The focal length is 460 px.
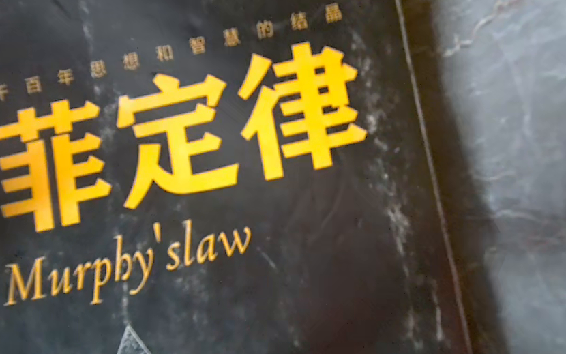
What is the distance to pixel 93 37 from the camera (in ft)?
0.421

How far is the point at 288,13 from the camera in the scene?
11.4cm

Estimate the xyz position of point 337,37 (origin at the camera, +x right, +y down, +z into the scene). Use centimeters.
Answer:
(1.4, -3.1, 10.9)

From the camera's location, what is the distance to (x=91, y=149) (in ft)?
0.406

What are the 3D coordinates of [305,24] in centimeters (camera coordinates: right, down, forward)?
(0.6, -3.4, 11.2)

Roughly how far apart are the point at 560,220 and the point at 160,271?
88mm

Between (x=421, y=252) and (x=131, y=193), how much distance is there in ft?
0.229

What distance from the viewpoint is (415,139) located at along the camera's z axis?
10.1 centimetres

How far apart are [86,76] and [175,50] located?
0.93 inches

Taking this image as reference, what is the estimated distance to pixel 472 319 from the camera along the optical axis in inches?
3.90

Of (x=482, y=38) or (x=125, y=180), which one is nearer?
(x=482, y=38)

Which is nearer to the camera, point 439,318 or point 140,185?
point 439,318

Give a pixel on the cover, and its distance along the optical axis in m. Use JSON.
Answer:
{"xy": [146, 221], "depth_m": 0.117}

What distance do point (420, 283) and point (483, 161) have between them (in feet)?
0.097

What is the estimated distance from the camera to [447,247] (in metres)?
0.096

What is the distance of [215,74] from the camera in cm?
11.7

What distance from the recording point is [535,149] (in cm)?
8.7
